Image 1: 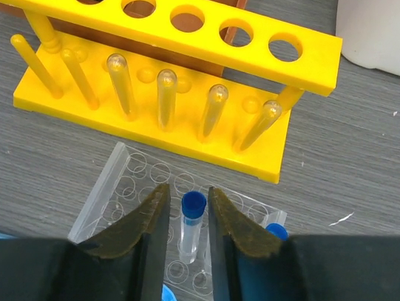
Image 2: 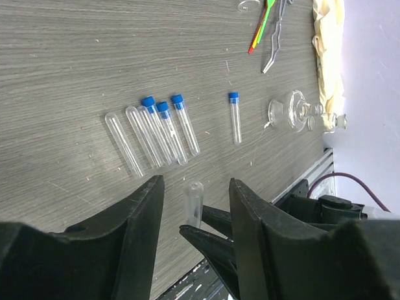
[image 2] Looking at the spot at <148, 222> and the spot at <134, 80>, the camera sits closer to the spot at <148, 222>.
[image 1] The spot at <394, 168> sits 26.4 cm from the camera.
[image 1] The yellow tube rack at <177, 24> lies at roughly 19.3 cm from the camera.
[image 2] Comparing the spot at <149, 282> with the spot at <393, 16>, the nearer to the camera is the spot at <149, 282>.
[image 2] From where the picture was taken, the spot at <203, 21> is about 35.7 cm away.
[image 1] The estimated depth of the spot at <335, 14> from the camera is 31.6 cm.
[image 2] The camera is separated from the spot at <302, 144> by 60.4 cm.
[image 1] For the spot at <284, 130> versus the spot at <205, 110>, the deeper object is the spot at <284, 130>.
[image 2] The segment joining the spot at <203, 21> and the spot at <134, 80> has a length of 15.1 cm.
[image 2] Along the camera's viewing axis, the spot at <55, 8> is 22.4 cm out.
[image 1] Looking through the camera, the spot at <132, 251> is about 6.7 cm away.
